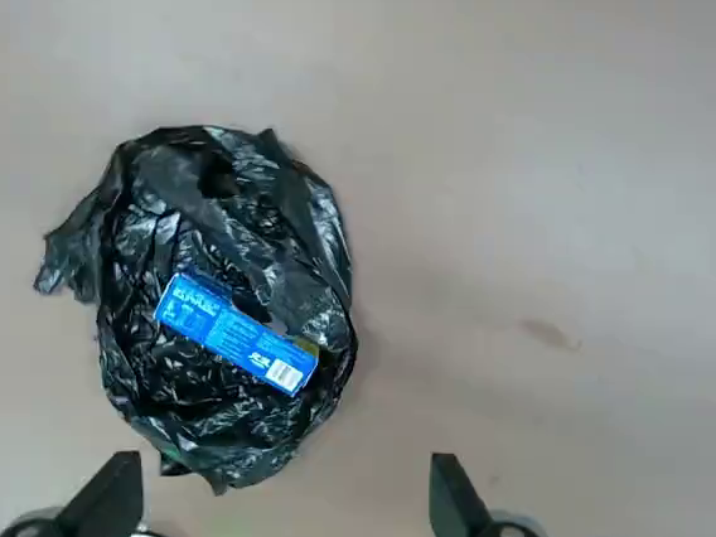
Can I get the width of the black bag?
0.334 m
